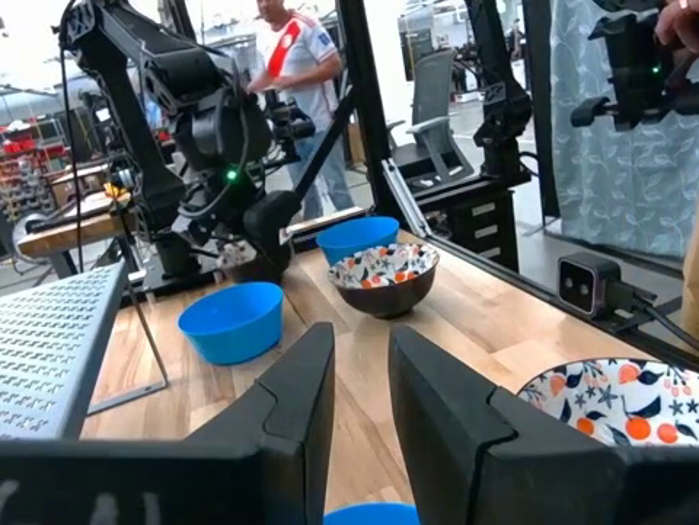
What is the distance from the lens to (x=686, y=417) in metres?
0.302

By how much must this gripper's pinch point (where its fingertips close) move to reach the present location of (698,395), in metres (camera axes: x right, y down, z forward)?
(0.210, 0.062, 0.188)

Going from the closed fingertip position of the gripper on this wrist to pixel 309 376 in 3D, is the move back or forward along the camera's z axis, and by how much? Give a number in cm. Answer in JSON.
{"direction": "back", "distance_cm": 3.4}

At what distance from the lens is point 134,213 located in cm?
70.3

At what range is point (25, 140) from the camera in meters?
4.000

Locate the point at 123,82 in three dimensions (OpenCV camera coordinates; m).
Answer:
(-0.322, -0.256, 0.652)

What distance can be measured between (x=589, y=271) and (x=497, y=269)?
18.4 cm

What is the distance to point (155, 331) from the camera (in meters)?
0.658

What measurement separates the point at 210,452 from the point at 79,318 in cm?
31.8

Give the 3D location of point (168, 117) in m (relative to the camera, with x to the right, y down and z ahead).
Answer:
(-0.204, -0.163, 0.519)

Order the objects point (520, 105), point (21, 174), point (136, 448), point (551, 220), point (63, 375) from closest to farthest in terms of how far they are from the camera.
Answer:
point (136, 448) < point (63, 375) < point (520, 105) < point (551, 220) < point (21, 174)

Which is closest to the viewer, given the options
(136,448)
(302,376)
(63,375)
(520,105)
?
(136,448)

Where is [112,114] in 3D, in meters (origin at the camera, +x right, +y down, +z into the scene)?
(-0.339, -0.212, 0.656)

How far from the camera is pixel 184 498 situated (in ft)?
0.113

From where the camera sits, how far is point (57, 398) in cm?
21.5

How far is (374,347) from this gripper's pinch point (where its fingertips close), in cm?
40.7

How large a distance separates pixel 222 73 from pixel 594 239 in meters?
2.499

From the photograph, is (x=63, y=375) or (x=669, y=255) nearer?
(x=63, y=375)

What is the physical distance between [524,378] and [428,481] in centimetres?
37.9

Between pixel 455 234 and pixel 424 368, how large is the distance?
0.966 metres

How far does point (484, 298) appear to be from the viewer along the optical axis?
584mm

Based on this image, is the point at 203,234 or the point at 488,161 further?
the point at 488,161

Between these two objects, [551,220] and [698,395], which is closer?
[698,395]

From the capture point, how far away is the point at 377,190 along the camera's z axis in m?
0.882

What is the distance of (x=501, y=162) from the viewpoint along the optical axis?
3.390ft

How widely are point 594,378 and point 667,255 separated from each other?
7.503ft

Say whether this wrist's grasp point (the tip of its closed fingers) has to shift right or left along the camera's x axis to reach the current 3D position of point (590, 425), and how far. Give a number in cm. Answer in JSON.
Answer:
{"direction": "right", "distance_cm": 15.9}
